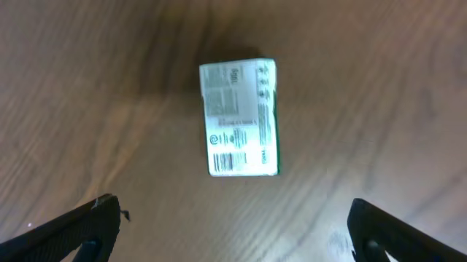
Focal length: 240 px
What lateral offset do the fingertips have to make up to be aligned with the green packet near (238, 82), in centimetres?
Answer: 0.5 cm to the right.
How far forward until the jaws are level with the green packet?
a: 10.0 cm
b: 4.9 cm
Answer: a: 10.0 cm
Up or down relative to the camera picture to get the arm pointing at the green packet?
a: up
b: down
Answer: a: up
